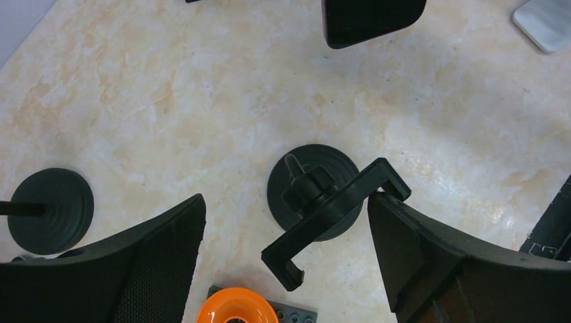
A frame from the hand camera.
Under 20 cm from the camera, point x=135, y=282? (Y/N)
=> Y
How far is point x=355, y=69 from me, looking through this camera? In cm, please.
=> That's 36.4 cm.
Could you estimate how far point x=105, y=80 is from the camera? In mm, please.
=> It's about 408 mm away.
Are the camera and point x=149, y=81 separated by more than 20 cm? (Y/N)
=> Y
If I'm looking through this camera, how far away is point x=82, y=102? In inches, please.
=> That's 16.0 in.
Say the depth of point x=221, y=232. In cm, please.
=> It's about 35.3 cm away.
